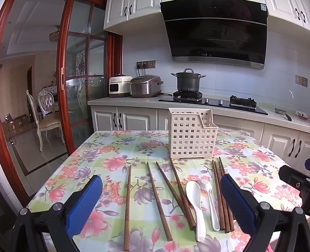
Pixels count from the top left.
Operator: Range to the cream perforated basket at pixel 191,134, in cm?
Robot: Around 40.9 centimeters.
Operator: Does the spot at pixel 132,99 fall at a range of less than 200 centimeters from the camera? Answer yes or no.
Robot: Yes.
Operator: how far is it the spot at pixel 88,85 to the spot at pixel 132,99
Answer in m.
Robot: Around 0.676 meters.
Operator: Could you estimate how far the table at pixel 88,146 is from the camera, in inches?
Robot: Around 20.9 inches.
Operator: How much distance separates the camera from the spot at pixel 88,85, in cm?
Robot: Around 149.7 centimeters.
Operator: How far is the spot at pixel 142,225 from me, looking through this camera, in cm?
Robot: Around 21.0 centimeters.
